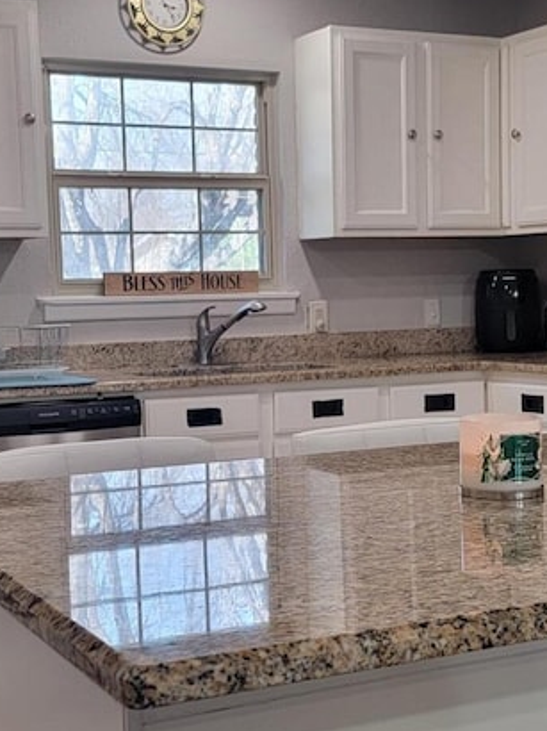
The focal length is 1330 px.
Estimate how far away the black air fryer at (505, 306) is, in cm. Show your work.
Opposite edges: (509, 268), (509, 353)
Actual size ≈ 34.9 cm
Apparent size = 353 - 268 = 85 px
Depth = focal length · actual size / apparent size = 1330 · 34.9 / 85 = 546.1 cm
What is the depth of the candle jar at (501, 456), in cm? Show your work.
Opposite edges: (501, 413), (501, 499)
Actual size ≈ 11.1 cm
Apparent size = 499 - 413 = 86 px
Depth = focal length · actual size / apparent size = 1330 · 11.1 / 86 = 171.7 cm
